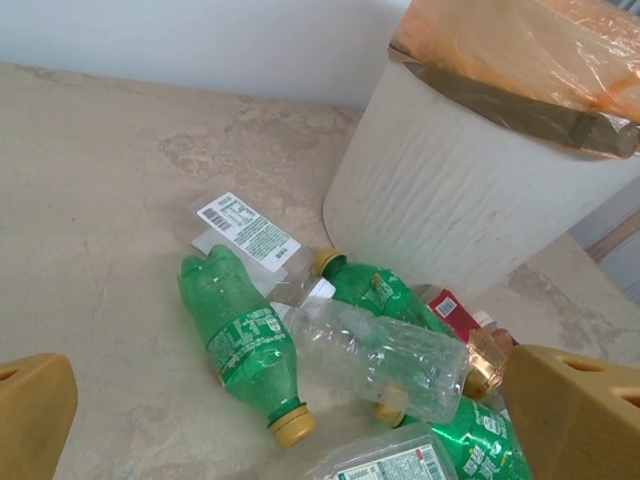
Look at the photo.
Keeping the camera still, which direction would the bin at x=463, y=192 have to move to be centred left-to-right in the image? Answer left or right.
Left.
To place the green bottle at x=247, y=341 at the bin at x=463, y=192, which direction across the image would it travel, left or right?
Right.
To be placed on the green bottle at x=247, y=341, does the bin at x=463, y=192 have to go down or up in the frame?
Down.
